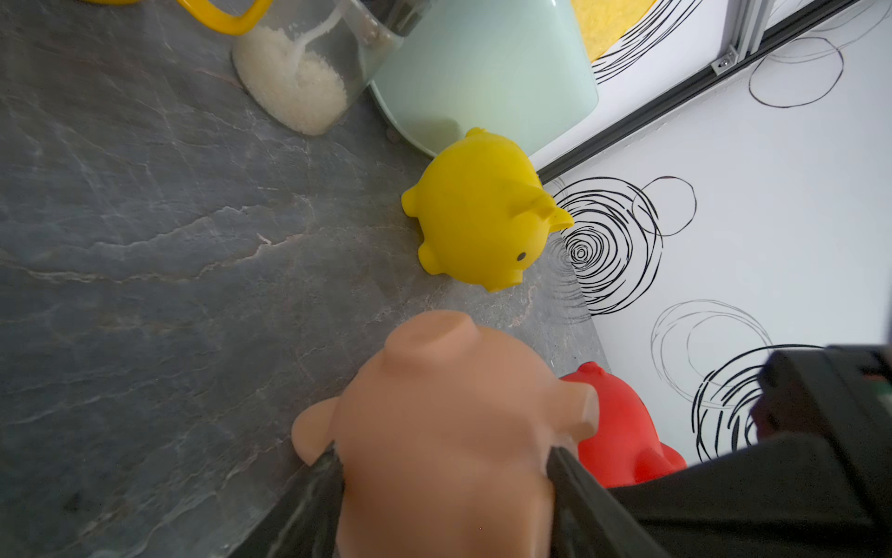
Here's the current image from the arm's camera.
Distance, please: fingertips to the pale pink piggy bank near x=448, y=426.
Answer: 1.2 cm
